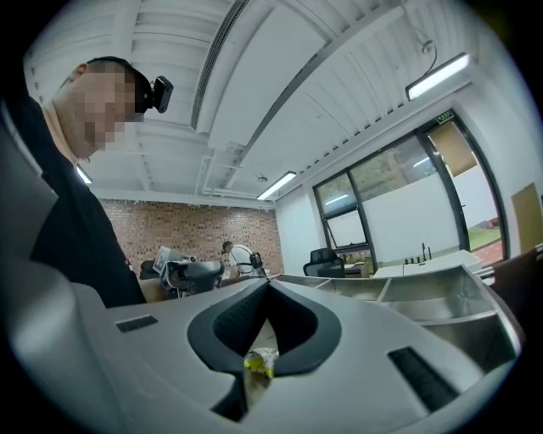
closest to cam between point 213,230 and point 229,168?
point 229,168
closest to cam between point 220,185 and point 235,132?
point 235,132
closest to cam between point 352,246 and point 293,186?
point 352,246
Can you tell how far point 303,218 is from the camera? (in feet) Digits only.
9.4
For the log: distance between point 293,186 and point 213,230? (in feet) Digits only.
7.1
